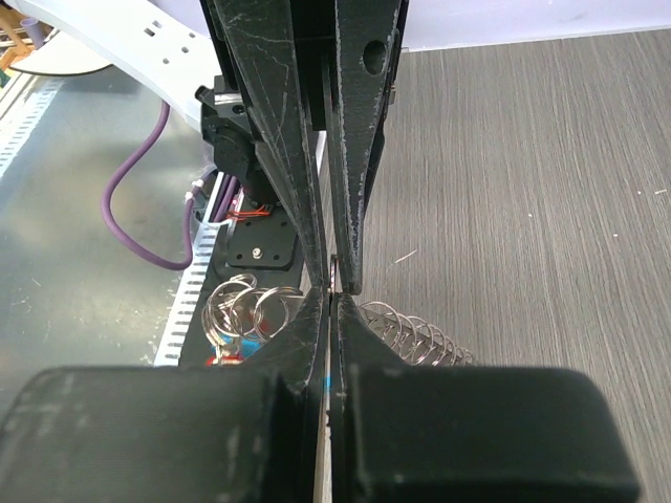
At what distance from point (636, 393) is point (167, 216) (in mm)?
474

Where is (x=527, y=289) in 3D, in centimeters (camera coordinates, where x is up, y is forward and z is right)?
(-3.3, 35.2, 16.4)

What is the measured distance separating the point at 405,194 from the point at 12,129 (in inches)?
24.46

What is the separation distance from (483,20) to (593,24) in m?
0.136

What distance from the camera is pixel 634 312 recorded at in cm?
32.6

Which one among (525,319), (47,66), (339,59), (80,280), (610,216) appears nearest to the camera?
(339,59)

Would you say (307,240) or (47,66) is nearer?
(307,240)

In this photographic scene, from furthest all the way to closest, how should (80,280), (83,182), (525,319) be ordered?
(83,182) → (80,280) → (525,319)

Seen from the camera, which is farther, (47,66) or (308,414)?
(47,66)

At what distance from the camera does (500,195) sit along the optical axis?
0.405 meters

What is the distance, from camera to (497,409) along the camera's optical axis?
3.2cm

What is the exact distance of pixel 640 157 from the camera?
39.8cm

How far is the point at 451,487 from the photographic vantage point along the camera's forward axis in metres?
0.029

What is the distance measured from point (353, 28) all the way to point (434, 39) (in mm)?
552

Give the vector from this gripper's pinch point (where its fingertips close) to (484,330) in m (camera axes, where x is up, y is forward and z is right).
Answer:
(-0.048, 0.192, 0.126)

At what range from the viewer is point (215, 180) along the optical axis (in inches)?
19.35

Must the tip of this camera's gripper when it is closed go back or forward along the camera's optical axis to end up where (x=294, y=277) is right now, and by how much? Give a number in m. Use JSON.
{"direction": "forward", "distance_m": 0.252}

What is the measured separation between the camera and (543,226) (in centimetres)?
37.9

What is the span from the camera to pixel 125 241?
0.305 metres

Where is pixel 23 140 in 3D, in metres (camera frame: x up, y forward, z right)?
(0.164, 0.606, -0.468)

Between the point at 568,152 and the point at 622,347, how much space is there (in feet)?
0.667

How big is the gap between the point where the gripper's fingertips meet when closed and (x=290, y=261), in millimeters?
260

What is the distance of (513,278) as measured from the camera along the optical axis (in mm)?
360

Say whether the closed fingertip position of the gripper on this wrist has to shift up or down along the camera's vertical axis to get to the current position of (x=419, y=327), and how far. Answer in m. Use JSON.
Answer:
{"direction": "down", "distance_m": 0.048}

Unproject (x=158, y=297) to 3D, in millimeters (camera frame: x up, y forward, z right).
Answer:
(-47, 417, -182)

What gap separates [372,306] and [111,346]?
25.7cm
